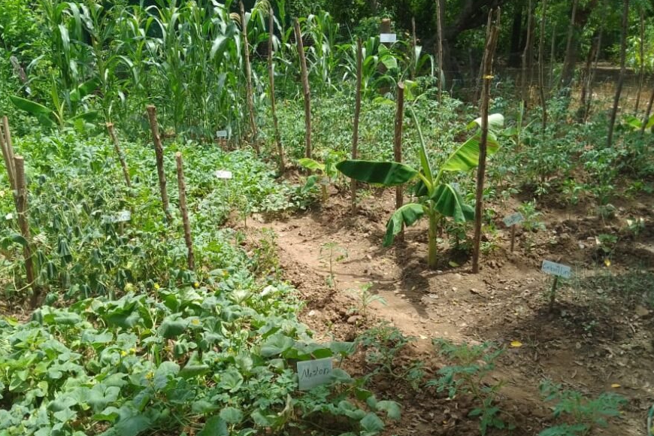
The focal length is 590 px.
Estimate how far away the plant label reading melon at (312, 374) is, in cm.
297.3
